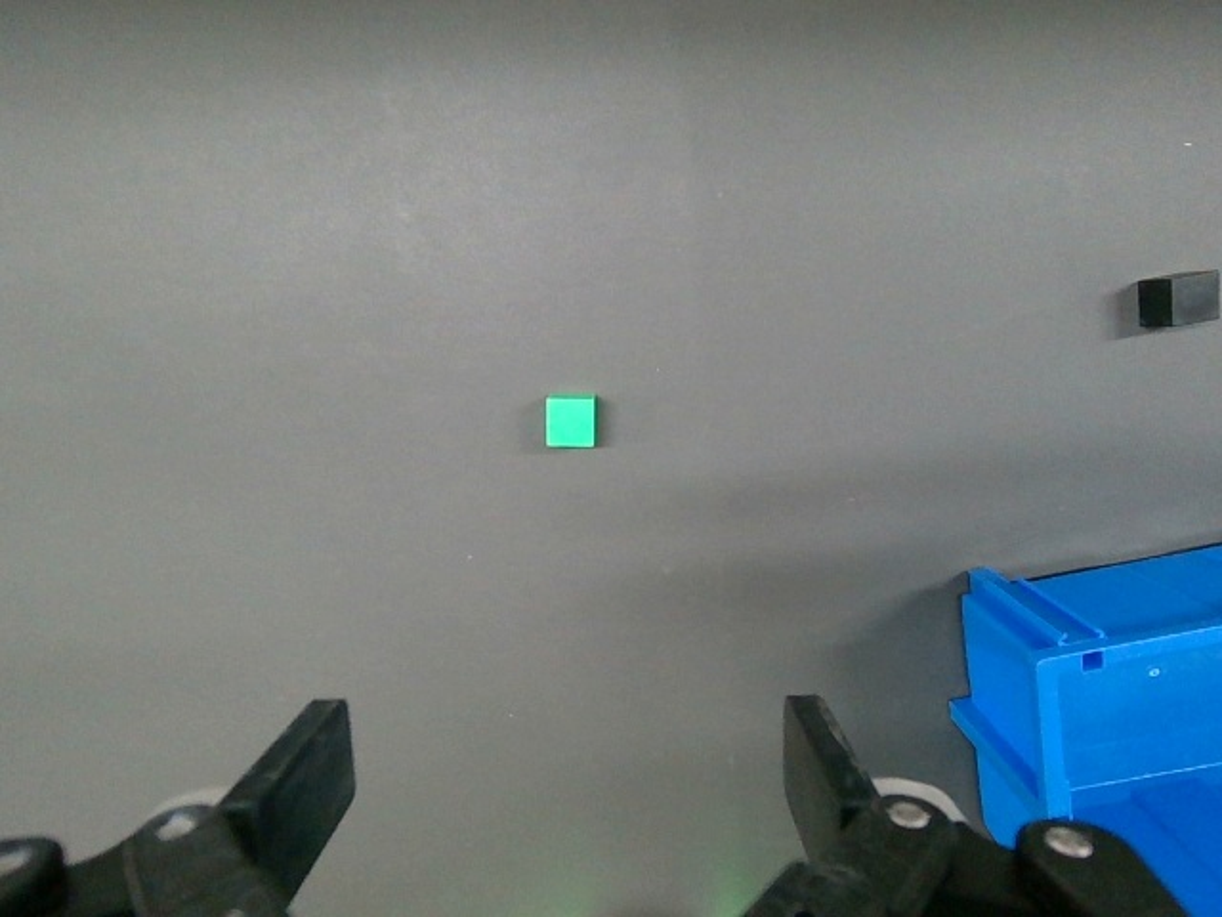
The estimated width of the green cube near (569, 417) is 3.6cm.
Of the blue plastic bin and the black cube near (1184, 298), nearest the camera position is the black cube.
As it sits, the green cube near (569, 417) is 2.2cm tall.
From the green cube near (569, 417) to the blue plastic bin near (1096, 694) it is 49.9cm.
